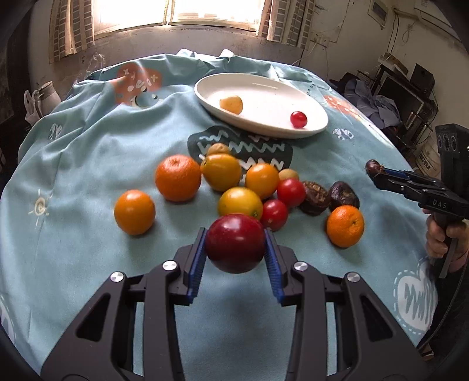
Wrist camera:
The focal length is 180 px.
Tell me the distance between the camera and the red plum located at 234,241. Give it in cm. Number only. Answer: 9.3
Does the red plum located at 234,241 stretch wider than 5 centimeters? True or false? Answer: False.
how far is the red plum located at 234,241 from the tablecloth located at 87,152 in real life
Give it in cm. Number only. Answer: 22.9
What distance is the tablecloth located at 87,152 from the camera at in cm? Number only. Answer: 18.1
